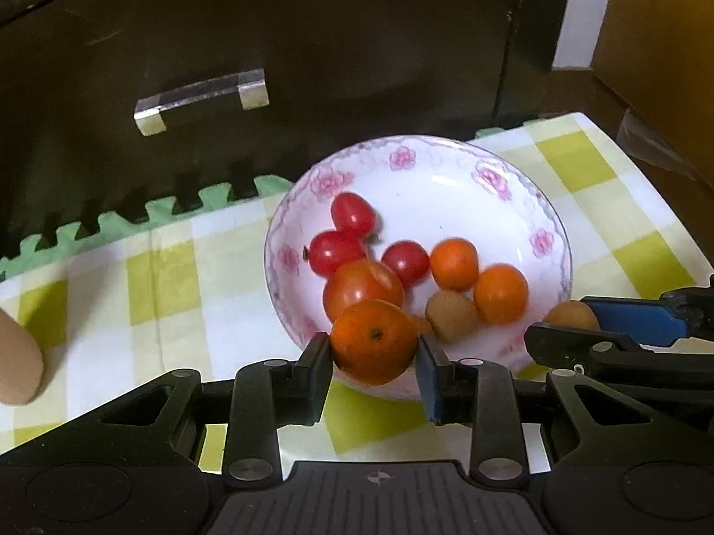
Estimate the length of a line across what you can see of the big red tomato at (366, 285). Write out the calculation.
True span ≈ 4.2 cm
Opposite edges: (322, 296), (398, 278)
Span in the image = √((398 − 322)² + (296 − 278)²) = 78 px
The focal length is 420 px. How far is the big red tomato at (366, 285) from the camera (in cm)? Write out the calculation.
Distance = focal length × true span / span in the image = 420 × 4.2 / 78 = 22.6 cm
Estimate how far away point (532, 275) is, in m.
0.25
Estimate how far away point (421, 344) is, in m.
0.14
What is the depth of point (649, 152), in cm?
71.2
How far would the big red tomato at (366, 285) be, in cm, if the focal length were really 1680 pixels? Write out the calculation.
Distance = focal length × true span / span in the image = 1680 × 4.2 / 78 = 90.5 cm
